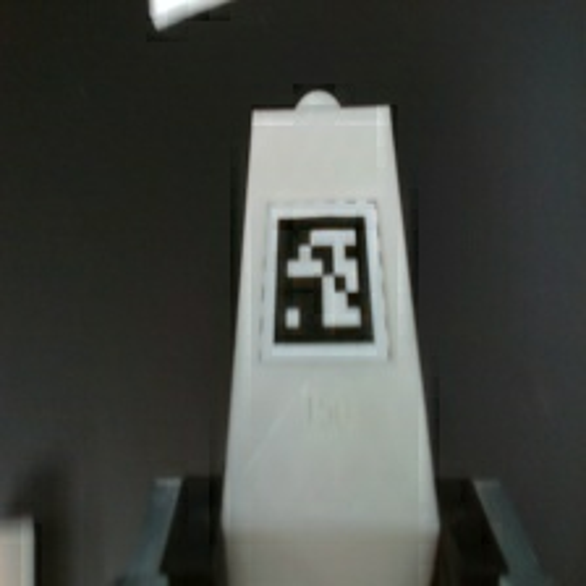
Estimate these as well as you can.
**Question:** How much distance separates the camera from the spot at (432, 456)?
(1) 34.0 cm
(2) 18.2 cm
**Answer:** 2

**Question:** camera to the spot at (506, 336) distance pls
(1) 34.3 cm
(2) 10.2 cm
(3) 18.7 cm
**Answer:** 3

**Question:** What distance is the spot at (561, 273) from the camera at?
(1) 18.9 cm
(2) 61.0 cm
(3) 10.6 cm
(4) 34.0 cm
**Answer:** 1

